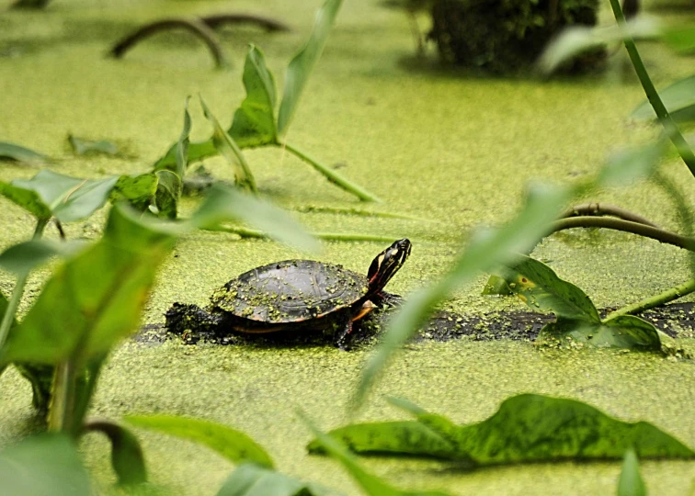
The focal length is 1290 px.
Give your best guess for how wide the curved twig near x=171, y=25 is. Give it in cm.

1.3 centimetres

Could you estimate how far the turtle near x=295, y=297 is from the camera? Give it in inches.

42.3 inches

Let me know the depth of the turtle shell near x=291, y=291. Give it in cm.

108.0 centimetres

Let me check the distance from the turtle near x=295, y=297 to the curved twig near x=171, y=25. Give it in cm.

103.9 centimetres

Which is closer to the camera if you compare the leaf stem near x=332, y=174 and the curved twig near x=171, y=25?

the leaf stem

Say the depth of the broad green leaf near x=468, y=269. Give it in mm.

709 millimetres

